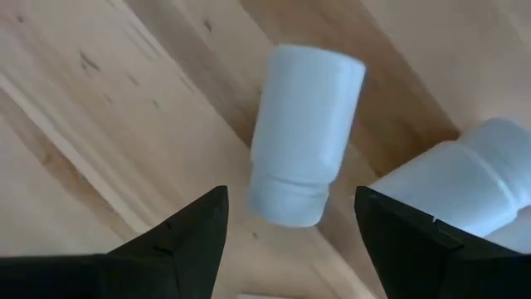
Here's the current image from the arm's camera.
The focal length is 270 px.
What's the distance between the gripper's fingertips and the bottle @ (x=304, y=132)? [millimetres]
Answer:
26
